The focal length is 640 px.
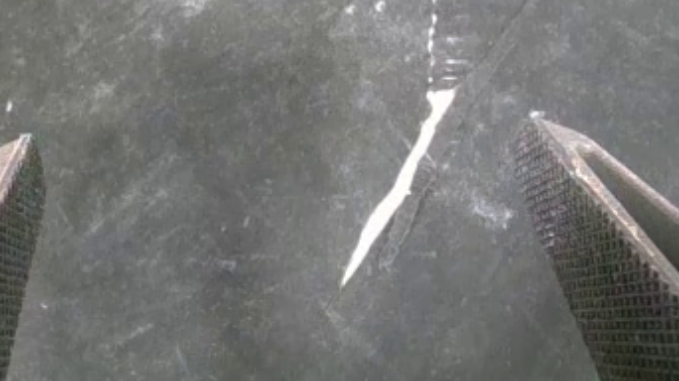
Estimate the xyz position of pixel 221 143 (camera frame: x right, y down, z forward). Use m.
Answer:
(-0.042, -0.016, 0.223)

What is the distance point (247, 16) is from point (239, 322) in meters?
0.111

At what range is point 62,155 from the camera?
0.207 metres

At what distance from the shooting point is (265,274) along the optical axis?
0.218 metres

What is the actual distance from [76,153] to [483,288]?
15.0 centimetres

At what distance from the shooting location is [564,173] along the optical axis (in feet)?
0.368

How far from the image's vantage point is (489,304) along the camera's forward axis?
0.239m

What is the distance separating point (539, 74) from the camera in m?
0.263

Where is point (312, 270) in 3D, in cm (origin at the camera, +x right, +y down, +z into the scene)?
(-1.0, 2.8, 22.3)

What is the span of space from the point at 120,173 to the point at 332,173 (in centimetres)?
7.5

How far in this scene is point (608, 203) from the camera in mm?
104

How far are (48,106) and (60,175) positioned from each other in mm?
25

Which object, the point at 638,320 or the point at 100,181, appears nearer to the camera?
the point at 638,320

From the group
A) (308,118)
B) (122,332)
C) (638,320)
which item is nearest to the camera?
(638,320)

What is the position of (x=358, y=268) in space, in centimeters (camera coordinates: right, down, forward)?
(0.6, 2.7, 22.8)

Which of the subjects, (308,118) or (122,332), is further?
(308,118)

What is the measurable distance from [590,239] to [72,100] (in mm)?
171

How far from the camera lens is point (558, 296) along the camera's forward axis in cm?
24.8

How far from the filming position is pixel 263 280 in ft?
0.714

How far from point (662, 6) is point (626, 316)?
0.742 ft

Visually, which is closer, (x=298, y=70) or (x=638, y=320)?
(x=638, y=320)

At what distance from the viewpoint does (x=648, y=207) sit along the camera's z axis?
104mm

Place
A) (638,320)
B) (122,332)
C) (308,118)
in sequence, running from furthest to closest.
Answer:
(308,118) → (122,332) → (638,320)
